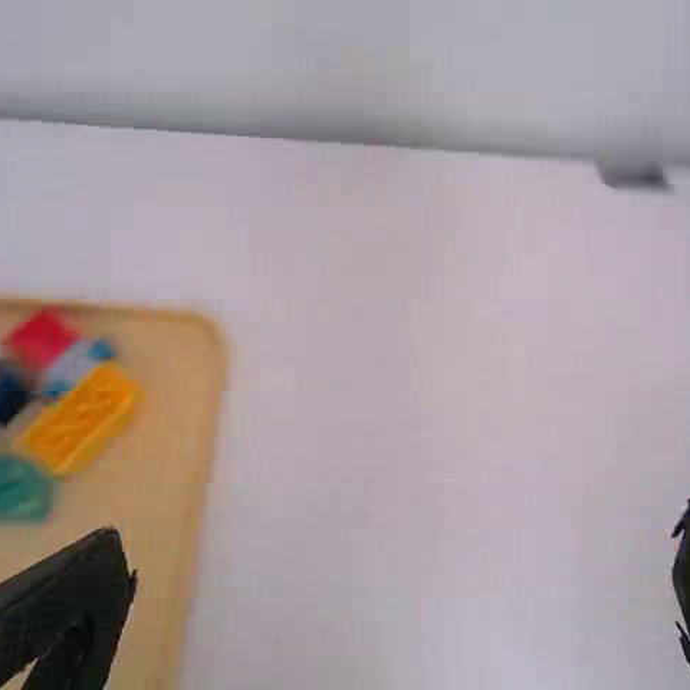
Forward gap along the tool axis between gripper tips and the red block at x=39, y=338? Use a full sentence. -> The along-axis distance from the fingertips to the red block at x=39, y=338 works out to 238 mm.
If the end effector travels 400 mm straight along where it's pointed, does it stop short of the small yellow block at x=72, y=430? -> nope
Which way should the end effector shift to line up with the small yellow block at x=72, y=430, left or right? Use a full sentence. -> The lateral correction needed for the small yellow block at x=72, y=430 is to the left.
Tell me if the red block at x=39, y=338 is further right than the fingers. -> nope
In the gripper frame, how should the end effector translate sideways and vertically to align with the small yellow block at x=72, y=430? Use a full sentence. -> The in-plane displacement from the gripper axis to the small yellow block at x=72, y=430 amounts to 188 mm left and 109 mm down.
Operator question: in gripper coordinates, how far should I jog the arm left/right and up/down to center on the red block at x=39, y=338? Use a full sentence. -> The in-plane displacement from the gripper axis to the red block at x=39, y=338 amounts to 220 mm left and 70 mm down.
